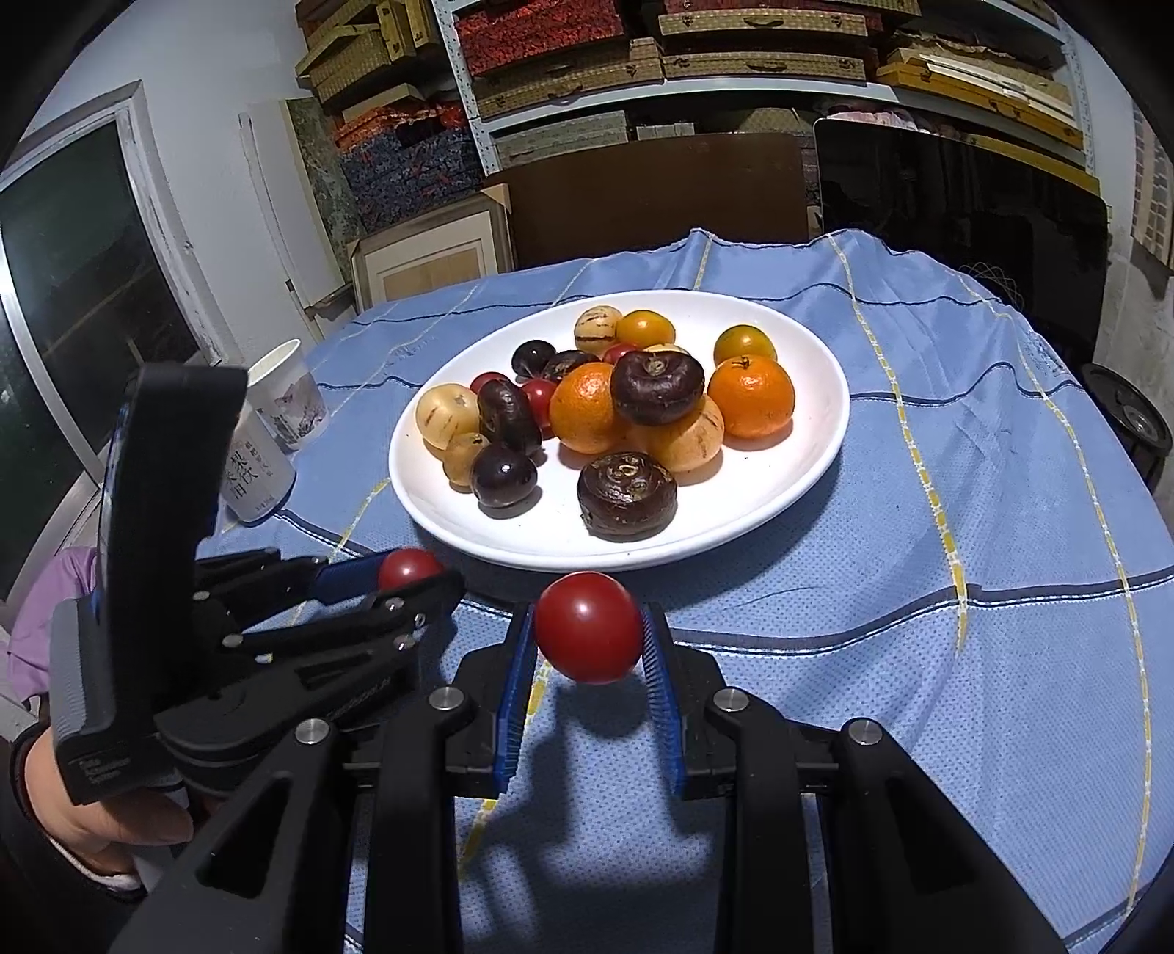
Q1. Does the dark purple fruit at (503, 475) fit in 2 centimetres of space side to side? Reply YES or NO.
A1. NO.

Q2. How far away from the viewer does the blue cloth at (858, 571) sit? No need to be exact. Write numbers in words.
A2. Sixteen centimetres.

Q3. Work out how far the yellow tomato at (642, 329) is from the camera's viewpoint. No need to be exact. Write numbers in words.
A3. Twenty-seven centimetres.

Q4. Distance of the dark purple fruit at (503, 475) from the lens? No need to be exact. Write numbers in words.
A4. Twenty-one centimetres.

